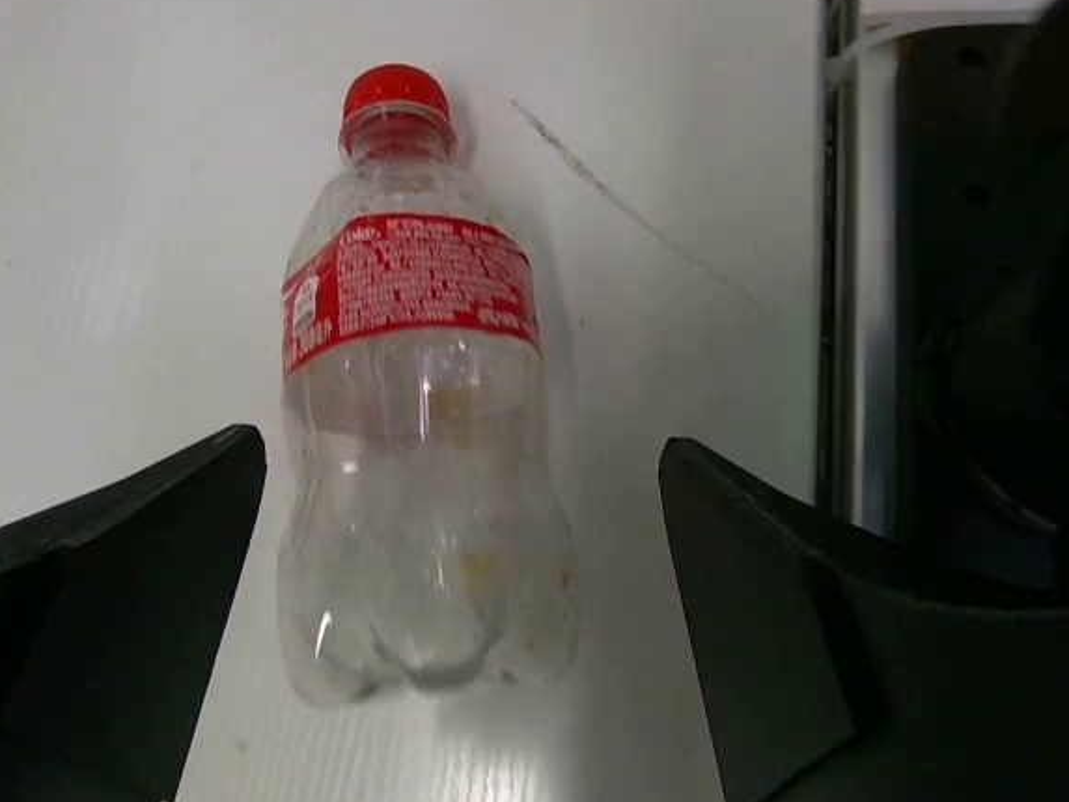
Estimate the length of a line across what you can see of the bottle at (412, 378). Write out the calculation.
Actual span ≈ 5.7 cm
Edges: (284, 393), (540, 365)
Apparent span = √((540 - 284)² + (393 - 365)²) = 258 px
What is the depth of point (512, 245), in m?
0.17
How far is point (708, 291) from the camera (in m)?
0.20
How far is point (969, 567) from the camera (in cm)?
15.8
